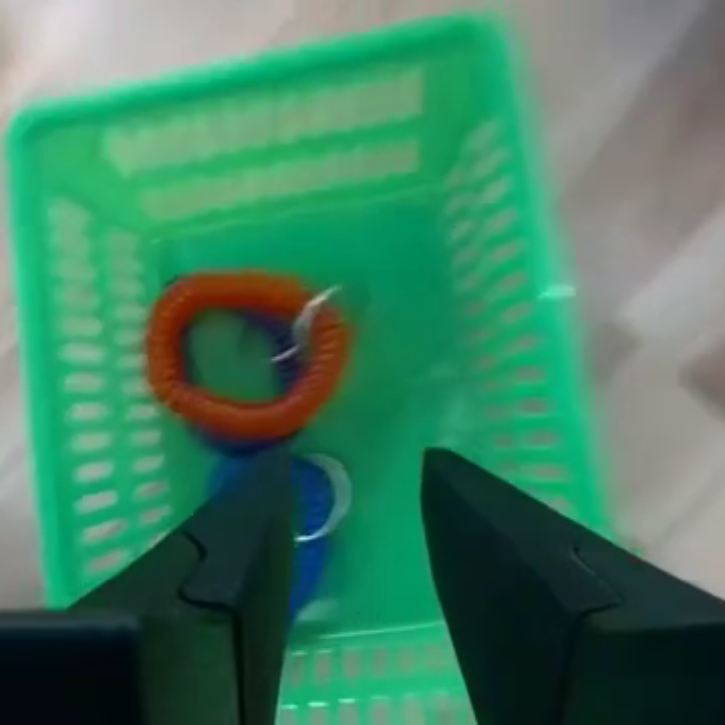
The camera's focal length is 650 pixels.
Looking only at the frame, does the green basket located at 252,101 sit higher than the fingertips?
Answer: Yes.
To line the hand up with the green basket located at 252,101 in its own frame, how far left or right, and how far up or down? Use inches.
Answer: In the gripper's own frame, pointing the fingers straight at the green basket located at 252,101 calls for a shift of 0.8 in to the left and 2.4 in up.
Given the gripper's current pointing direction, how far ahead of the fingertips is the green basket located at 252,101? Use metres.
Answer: 0.063 m forward.
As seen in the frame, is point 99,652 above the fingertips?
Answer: No.
